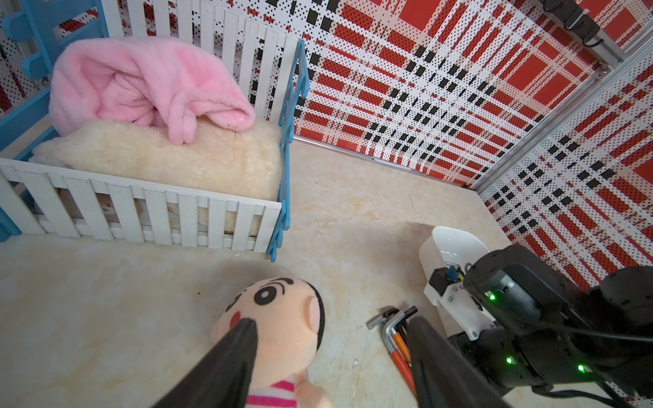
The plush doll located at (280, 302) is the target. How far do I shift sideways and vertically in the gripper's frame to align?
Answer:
4.7 centimetres to the left and 8.8 centimetres down
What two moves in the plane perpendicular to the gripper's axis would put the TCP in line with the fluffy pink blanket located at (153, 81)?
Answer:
19.0 centimetres to the left and 8.5 centimetres up
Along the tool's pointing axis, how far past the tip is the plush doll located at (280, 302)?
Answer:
~8.9 centimetres
